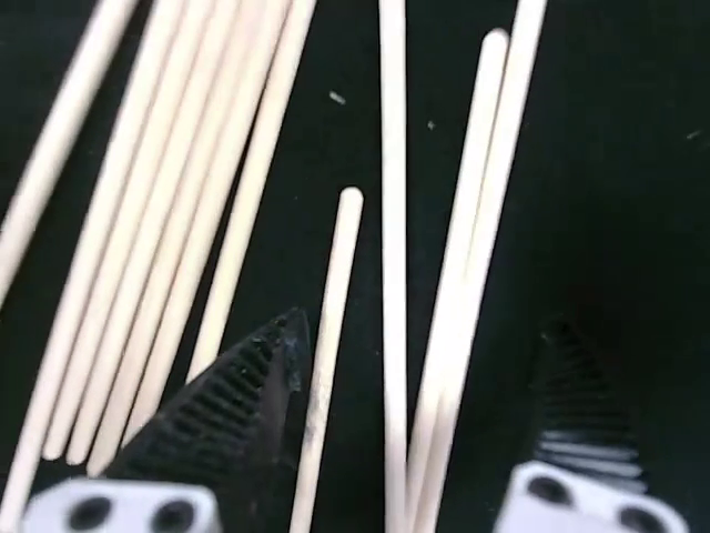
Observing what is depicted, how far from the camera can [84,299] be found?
0.13 metres

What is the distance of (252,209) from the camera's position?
0.13m

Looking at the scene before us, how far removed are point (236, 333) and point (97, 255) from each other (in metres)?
0.04

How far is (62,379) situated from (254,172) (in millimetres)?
75

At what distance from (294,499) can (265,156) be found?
0.10 metres

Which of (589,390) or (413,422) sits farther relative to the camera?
(413,422)

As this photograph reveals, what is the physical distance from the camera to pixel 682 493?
0.503 ft

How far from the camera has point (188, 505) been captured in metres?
0.07

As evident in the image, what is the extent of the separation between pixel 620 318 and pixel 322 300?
0.08 m

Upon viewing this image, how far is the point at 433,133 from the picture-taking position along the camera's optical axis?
0.12 metres

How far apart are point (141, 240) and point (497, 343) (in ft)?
0.32

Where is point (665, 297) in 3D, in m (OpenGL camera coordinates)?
(0.086, -0.010, -0.138)

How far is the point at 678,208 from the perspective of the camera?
0.434ft

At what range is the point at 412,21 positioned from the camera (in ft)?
0.39

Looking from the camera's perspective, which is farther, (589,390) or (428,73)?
(428,73)

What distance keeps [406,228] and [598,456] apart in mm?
68

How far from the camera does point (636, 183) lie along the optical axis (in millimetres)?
130

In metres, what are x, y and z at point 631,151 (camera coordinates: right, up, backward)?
(0.072, 0.027, -0.128)

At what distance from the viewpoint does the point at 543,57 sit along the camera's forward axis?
0.12m

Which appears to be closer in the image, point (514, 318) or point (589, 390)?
point (589, 390)

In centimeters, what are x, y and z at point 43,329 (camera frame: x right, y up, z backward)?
(-7.9, -1.8, -13.1)
